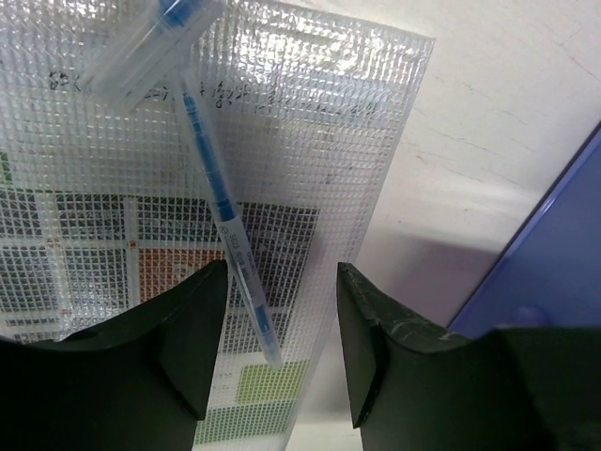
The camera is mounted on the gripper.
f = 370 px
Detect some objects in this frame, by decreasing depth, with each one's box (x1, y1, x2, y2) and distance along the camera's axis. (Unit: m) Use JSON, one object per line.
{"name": "blue pen", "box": [170, 70, 282, 369], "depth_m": 0.120}
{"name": "clear plastic tube", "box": [80, 0, 224, 113], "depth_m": 0.108}

